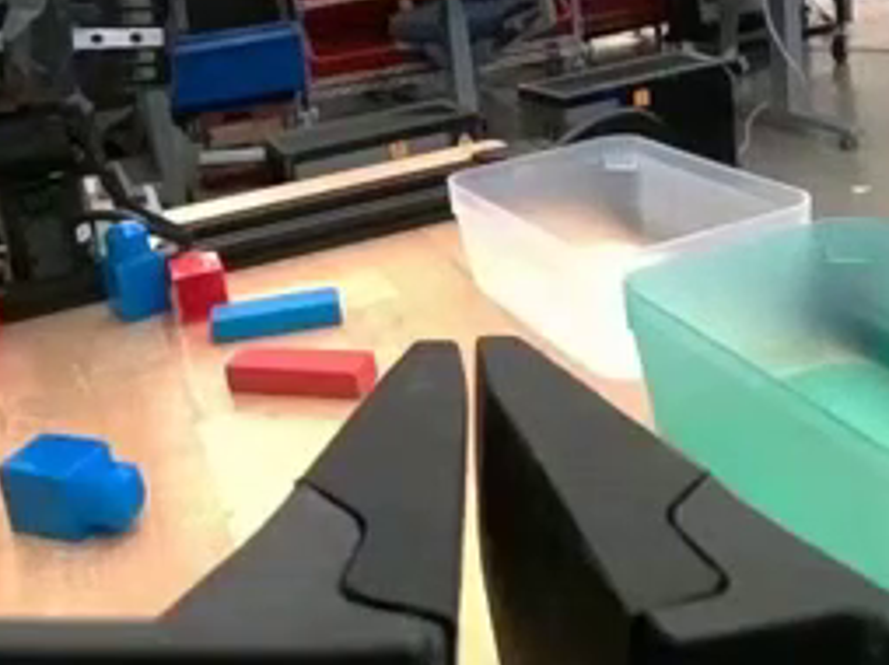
If a gradient fades the image to black at its top edge, which of the small blue cube near (x=71, y=491) or the red block near (x=288, y=372) would be dimmed more?
The red block.
If a laser pointer's dot moved from the red block near (x=288, y=372) to the small blue cube near (x=71, y=491) on a screen displaying this picture, would it travel right or left?
Left.
If I push the small blue cube near (x=71, y=491) from its right side, will it move toward the centre or away from the centre of the photo?
Away from the centre.
